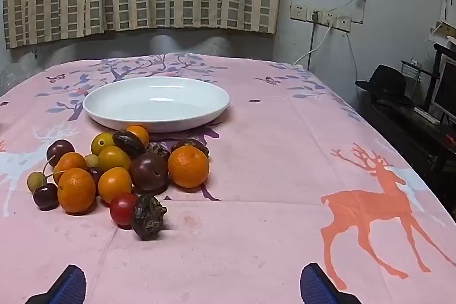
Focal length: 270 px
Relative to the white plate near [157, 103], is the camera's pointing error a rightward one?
yes
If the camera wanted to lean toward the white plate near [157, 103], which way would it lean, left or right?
left
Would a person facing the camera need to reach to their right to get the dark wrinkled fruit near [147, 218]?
yes
